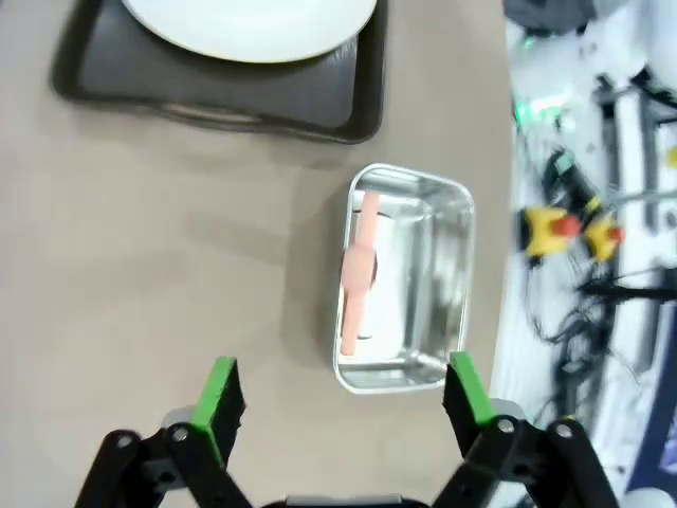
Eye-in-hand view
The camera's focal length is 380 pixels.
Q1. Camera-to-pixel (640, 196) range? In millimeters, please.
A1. That's 694 millimeters.

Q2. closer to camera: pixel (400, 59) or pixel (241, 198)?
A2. Going with pixel (241, 198).

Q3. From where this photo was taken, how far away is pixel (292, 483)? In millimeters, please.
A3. That's 331 millimeters.

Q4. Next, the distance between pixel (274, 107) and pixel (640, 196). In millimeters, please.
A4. Close to 857 millimeters.

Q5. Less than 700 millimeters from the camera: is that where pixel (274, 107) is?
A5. yes

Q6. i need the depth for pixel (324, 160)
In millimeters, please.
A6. Around 336 millimeters.

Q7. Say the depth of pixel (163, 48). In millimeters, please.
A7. The depth is 270 millimeters.

